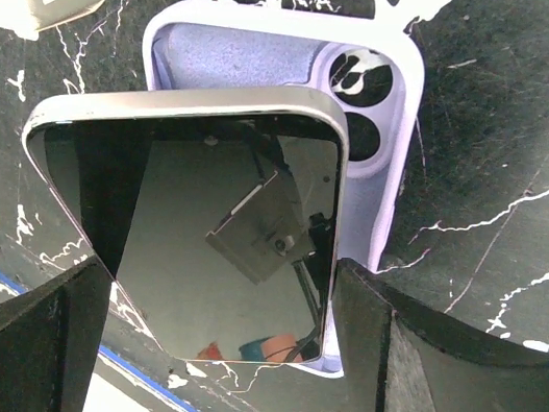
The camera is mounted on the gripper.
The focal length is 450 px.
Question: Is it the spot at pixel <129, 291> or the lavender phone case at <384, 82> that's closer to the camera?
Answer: The lavender phone case at <384, 82>

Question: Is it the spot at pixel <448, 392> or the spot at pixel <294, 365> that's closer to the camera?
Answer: The spot at pixel <448, 392>

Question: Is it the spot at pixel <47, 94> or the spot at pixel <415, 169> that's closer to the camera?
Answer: The spot at pixel <415, 169>

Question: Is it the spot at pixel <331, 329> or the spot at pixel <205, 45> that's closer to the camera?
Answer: The spot at pixel <205, 45>

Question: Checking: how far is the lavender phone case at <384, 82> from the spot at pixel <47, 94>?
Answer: 5 inches

